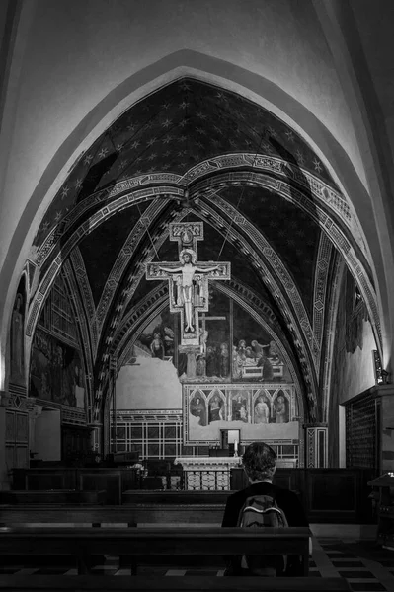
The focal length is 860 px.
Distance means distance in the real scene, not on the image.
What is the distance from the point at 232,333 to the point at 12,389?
984cm

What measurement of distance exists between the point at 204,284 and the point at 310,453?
283 inches

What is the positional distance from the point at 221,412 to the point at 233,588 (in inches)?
759

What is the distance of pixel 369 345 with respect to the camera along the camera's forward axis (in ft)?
47.8

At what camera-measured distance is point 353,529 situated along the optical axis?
13070mm

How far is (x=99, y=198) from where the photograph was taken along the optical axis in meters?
15.5

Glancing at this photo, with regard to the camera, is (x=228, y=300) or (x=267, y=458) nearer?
(x=267, y=458)

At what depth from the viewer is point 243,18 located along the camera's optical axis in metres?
11.2

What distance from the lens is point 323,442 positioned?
67.1 feet

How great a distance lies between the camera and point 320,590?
3.59 meters

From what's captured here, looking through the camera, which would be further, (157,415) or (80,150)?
(157,415)

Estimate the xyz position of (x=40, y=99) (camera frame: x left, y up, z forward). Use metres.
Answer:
(2.10, 2.65, 11.63)

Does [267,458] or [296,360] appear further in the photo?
[296,360]

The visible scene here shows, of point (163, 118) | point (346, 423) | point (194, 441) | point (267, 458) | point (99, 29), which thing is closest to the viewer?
point (267, 458)

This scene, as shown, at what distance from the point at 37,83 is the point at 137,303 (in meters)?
12.2

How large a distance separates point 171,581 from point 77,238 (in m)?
12.3

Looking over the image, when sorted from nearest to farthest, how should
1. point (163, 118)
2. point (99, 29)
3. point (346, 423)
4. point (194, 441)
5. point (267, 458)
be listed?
1. point (267, 458)
2. point (99, 29)
3. point (163, 118)
4. point (346, 423)
5. point (194, 441)

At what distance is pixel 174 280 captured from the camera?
15.1 meters

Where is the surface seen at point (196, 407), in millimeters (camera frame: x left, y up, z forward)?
(26, -2946, 22906)

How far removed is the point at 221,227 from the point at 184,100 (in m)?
5.30

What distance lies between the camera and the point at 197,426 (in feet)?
74.7

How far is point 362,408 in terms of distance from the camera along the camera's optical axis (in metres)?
15.6

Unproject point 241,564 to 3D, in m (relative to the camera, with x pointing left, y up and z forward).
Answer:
(-0.22, -1.31, 4.22)
